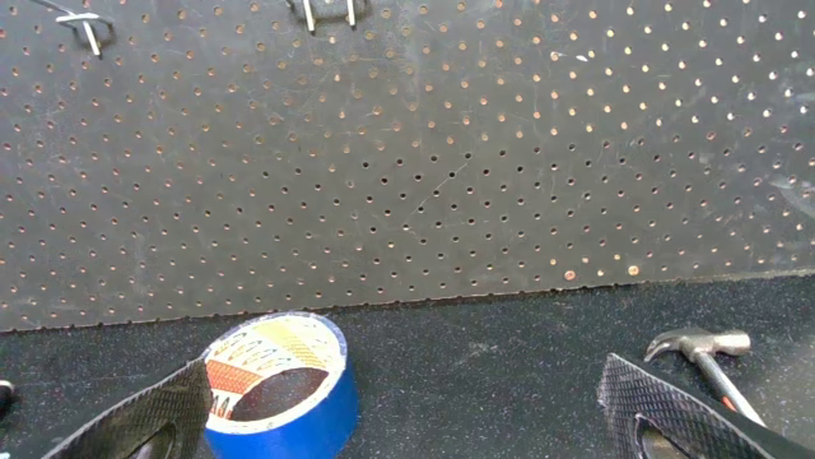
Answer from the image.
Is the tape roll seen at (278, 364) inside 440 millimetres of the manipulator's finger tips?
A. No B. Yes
B
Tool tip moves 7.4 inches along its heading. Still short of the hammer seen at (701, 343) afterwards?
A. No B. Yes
A
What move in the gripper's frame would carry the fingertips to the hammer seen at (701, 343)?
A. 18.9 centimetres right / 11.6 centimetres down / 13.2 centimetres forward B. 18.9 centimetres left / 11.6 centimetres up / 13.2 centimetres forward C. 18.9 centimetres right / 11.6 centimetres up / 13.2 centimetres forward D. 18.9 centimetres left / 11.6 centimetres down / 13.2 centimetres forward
A
